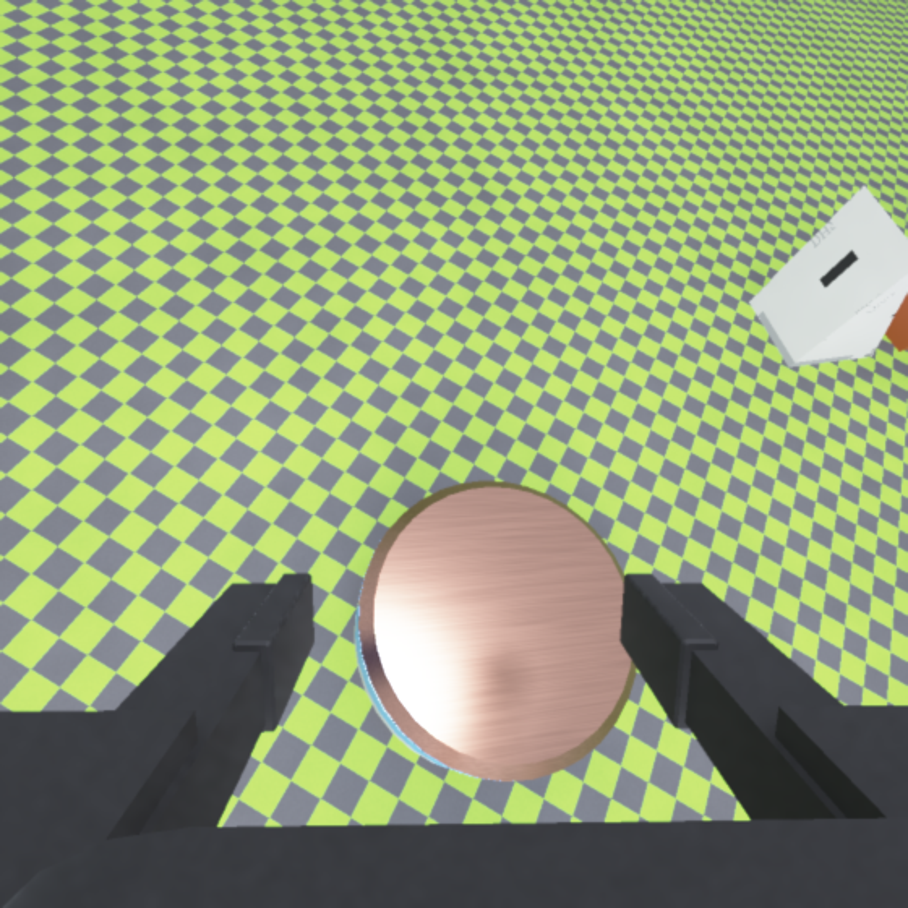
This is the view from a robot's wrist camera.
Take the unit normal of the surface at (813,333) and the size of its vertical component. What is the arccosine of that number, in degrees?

90°

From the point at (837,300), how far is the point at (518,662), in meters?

0.23 m

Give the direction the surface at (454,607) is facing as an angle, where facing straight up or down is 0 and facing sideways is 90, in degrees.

0°

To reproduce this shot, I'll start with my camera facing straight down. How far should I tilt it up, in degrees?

29°

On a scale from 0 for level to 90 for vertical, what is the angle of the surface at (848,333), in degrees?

90°

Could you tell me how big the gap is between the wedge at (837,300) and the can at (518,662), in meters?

0.17 m

